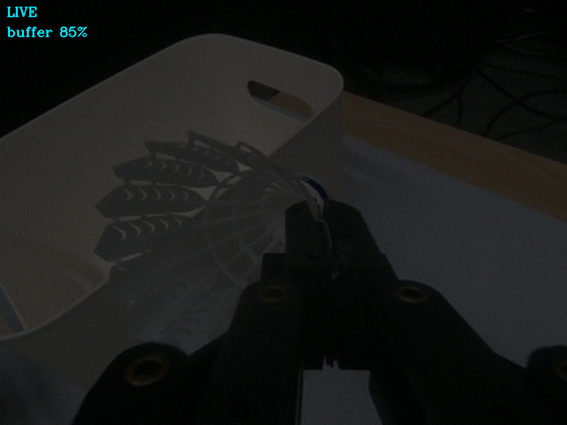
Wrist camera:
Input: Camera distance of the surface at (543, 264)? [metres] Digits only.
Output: 0.305
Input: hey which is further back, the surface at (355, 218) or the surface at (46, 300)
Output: surface at (46, 300)
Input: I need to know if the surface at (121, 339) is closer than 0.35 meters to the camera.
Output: yes
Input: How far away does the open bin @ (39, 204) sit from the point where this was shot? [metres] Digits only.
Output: 0.314
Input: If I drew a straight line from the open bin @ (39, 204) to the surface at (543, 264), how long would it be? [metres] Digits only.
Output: 0.410
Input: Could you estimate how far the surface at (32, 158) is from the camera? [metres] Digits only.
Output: 0.297
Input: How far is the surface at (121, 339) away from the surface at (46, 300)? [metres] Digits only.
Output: 0.138
